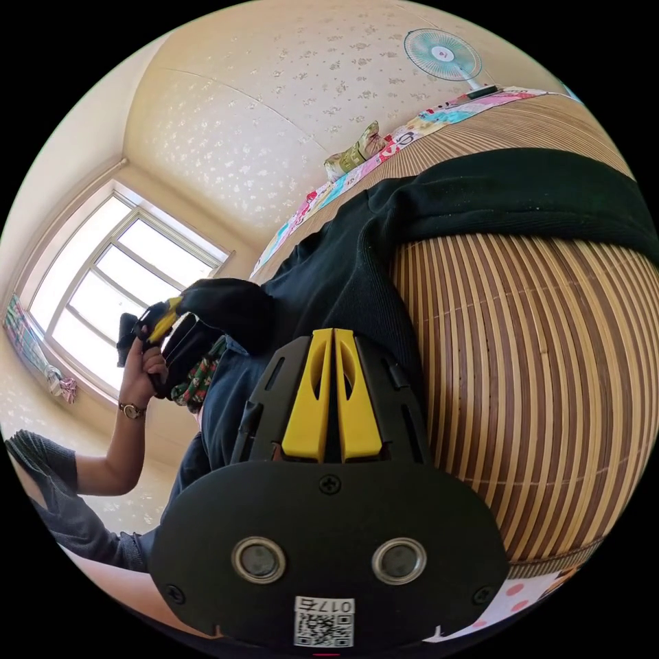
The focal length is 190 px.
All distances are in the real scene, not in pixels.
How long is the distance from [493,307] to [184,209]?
9.309 ft

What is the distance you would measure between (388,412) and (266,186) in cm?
213.5

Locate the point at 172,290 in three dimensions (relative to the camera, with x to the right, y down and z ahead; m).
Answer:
(-1.744, -0.529, 1.712)

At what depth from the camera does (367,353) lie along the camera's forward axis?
0.099 m

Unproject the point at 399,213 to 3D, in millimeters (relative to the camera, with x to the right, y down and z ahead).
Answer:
(76, -132, 171)

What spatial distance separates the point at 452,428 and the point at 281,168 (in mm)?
2016

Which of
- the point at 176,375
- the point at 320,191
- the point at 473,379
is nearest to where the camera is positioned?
the point at 473,379

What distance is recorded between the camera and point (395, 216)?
0.173m

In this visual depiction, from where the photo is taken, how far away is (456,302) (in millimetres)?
113

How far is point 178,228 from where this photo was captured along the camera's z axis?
1.669 meters

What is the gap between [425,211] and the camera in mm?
154

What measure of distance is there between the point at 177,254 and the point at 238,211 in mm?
906

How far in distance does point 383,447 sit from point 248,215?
7.926ft

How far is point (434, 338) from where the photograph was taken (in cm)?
11.6

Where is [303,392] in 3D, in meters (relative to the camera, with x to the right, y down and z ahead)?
(-0.010, 0.023, 0.079)

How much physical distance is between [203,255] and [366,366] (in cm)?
261.8

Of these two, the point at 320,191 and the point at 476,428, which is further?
the point at 320,191

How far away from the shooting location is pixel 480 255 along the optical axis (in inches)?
4.39

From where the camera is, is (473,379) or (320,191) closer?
(473,379)

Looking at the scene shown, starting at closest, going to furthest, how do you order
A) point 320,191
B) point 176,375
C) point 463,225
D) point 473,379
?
point 473,379 → point 463,225 → point 176,375 → point 320,191

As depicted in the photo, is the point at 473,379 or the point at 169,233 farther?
the point at 169,233

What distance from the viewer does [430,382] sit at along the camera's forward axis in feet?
0.342

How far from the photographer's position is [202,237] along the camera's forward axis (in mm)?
1783
